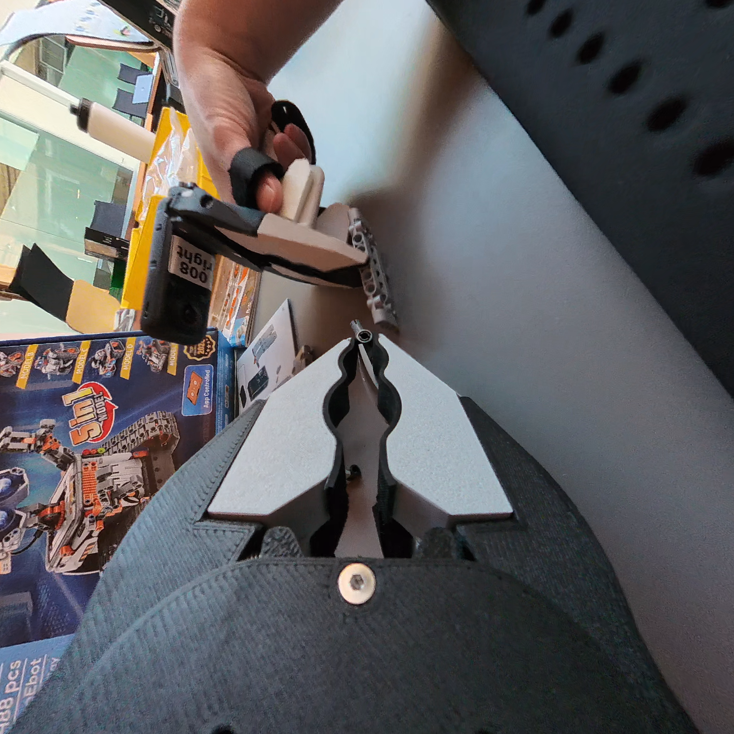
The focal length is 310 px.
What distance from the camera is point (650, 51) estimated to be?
9.6 cm

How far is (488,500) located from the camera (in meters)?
0.066

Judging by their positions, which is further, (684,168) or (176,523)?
(684,168)

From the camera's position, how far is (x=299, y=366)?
0.804ft

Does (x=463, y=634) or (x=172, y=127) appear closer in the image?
(x=463, y=634)

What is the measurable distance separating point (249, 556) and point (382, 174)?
0.785 feet

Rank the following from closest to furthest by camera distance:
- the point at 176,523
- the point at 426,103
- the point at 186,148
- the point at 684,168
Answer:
the point at 176,523 → the point at 684,168 → the point at 426,103 → the point at 186,148

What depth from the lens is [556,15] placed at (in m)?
0.120

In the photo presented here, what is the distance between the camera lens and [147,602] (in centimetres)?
5.1

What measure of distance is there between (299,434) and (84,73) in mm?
8136

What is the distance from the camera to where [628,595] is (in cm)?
9.7

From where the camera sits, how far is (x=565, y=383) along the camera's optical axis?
118 mm

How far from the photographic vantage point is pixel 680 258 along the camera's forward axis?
0.087 meters

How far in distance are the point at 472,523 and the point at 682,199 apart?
104 mm

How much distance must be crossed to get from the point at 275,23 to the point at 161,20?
107.9 cm

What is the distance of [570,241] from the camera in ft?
0.407

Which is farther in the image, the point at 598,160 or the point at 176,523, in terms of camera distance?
the point at 598,160

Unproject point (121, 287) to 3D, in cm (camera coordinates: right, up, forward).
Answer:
(-170.3, 54.5, 214.6)

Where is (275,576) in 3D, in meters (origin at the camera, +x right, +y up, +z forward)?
(-0.015, -0.035, 0.051)

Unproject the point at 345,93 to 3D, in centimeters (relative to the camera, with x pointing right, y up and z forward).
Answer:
(-1.9, 24.3, 27.7)

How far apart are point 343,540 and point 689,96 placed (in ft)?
0.779

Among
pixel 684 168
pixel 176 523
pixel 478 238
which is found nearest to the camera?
pixel 176 523

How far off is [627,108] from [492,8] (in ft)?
0.323
